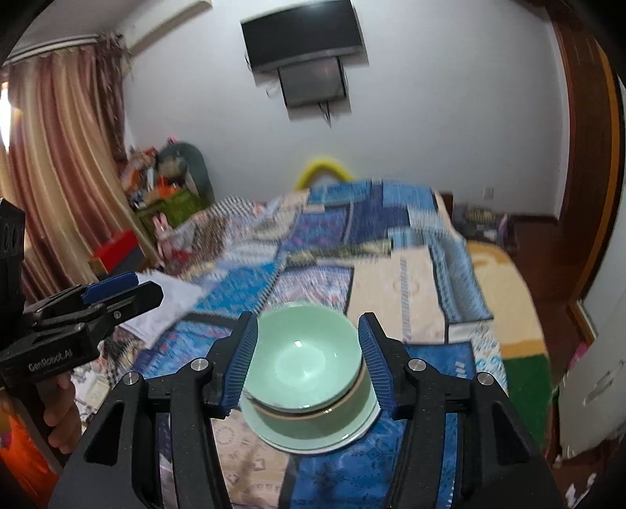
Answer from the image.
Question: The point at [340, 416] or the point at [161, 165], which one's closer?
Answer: The point at [340, 416] is closer.

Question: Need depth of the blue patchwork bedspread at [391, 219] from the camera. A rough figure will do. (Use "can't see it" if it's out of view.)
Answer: Estimated at 69 centimeters.

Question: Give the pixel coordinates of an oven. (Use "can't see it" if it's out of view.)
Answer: can't see it

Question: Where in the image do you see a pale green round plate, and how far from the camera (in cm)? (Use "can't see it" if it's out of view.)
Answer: [313, 441], 22 centimeters

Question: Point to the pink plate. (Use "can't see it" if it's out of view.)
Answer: can't see it

